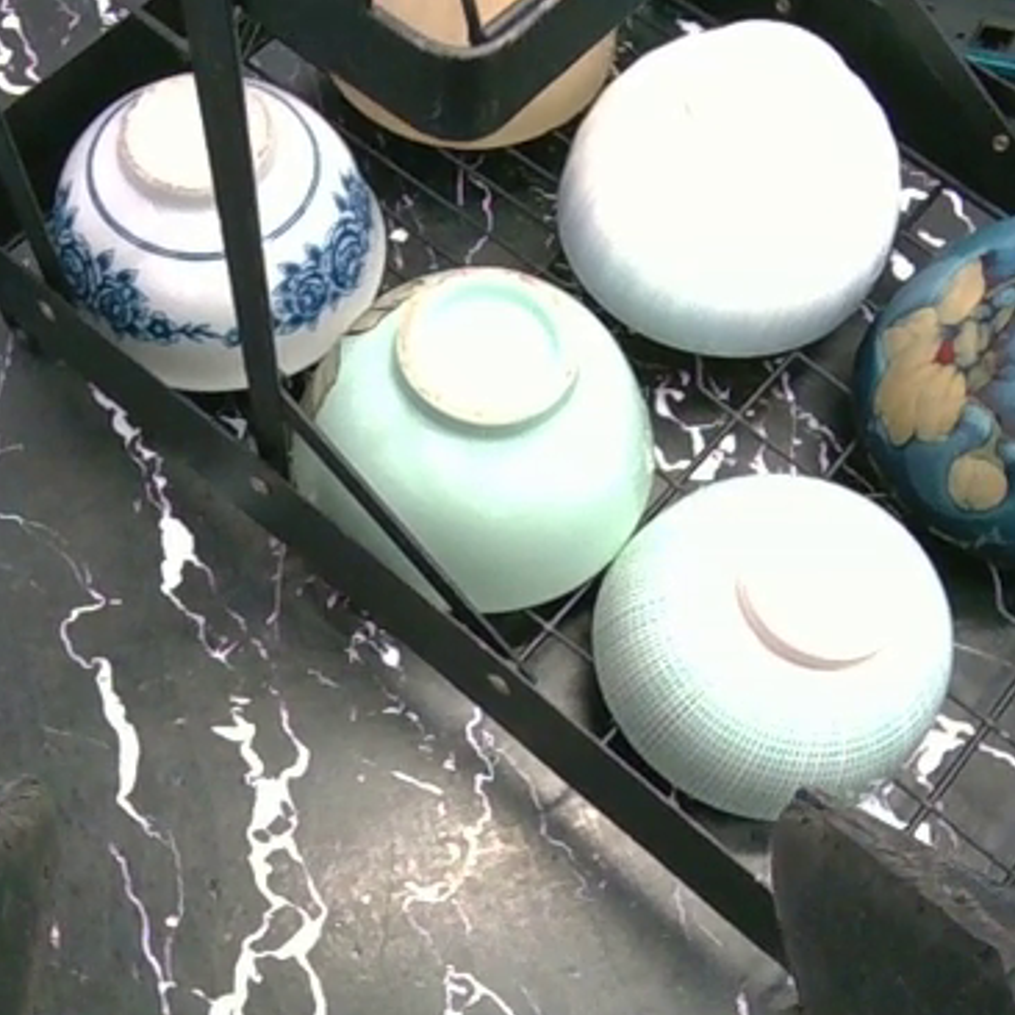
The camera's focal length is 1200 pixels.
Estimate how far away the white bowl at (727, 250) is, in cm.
40.4
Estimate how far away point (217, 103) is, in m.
0.223
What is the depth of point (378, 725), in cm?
40.0
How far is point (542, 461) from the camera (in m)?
0.352
